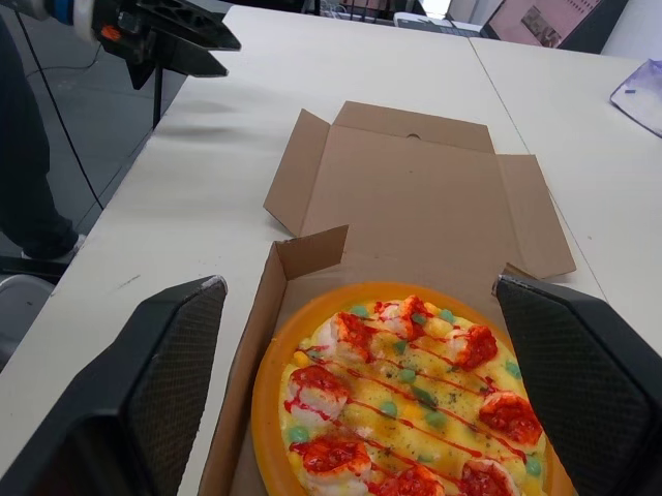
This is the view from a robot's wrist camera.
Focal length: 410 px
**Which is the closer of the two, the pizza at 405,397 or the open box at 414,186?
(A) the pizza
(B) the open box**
A

